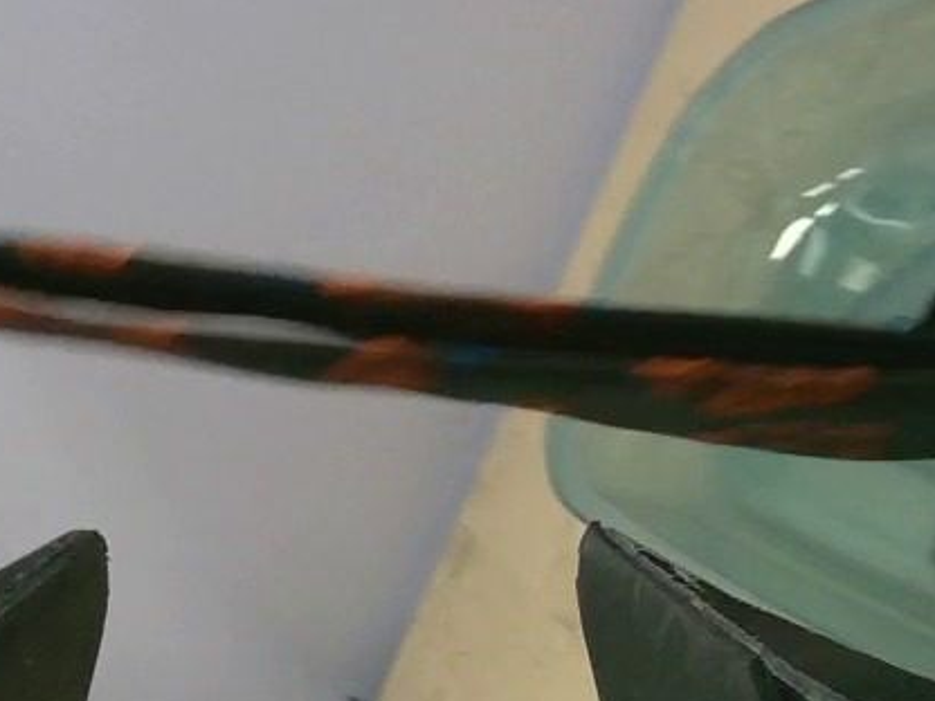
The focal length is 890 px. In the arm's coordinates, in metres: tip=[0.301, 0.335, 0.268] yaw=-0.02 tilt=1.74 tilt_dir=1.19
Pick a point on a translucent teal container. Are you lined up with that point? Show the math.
Translucent teal container: at (864, 140)
Where the gripper would land if lowered vertically: right of the picture
Offset right in the picture ≈ 0.129 m (measured in the arm's xy plane; from this camera angle, the point appears left of the landing spot)
Offset up in the picture ≈ 0.314 m
Picture right, in the arm's axes = (cos(yaw), sin(yaw)) = (cos(-0.02), sin(-0.02)) = (1.000, -0.020)
Picture up, in the arm's axes = (-sin(yaw), cos(yaw)) = (0.020, 1.000)
Move = offset right · picture right + offset up · picture up = 0.129 · (1.000, -0.020) + 0.314 · (0.020, 1.000) = (0.135, 0.311) m
Goal = tip + move = (0.301, 0.335) + (0.135, 0.311) = (0.436, 0.646) m
Distance to move = √(0.135² + 0.311²) = 0.339 m
Lined up (within 0.02 m)? 0.339 ≥ 0.02, so no
